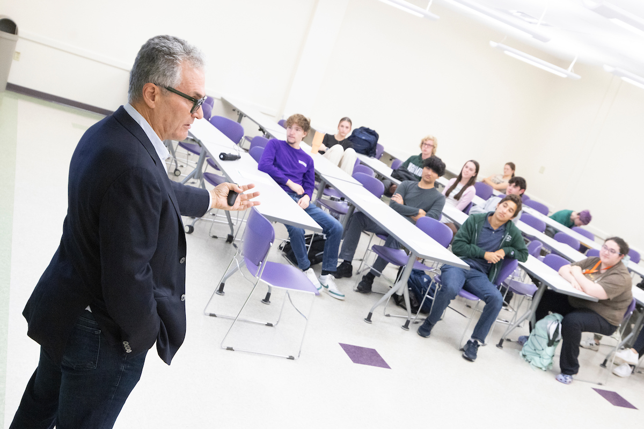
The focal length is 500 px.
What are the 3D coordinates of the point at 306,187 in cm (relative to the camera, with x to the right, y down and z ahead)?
(-13, -23, 442)

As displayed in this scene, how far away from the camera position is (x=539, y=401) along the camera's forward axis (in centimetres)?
350

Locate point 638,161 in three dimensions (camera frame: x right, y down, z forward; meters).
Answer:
(5.19, -0.87, 8.23)

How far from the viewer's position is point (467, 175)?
5836 millimetres

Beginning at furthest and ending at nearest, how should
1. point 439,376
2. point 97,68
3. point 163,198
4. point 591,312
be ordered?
point 97,68 > point 591,312 > point 439,376 > point 163,198

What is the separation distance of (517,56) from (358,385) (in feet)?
18.7

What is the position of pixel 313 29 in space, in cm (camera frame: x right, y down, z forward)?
(-14, -292, 791)

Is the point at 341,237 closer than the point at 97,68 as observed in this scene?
Yes

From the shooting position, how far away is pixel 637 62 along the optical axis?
7.38m

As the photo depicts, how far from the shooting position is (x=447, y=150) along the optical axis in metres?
9.73

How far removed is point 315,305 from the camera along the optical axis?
378 cm

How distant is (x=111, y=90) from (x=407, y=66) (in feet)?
16.1

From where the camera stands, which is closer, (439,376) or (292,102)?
(439,376)

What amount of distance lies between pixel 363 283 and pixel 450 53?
620cm

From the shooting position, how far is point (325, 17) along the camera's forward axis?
7.89 metres

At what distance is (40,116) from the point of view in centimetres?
602

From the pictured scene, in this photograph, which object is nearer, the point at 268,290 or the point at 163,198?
the point at 163,198

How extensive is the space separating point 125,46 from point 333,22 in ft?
10.4

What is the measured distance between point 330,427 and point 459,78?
812 centimetres

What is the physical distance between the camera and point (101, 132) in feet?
3.57

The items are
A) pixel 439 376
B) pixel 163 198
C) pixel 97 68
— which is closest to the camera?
pixel 163 198

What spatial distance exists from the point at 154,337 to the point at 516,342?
158 inches

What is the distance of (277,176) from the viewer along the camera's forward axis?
165 inches
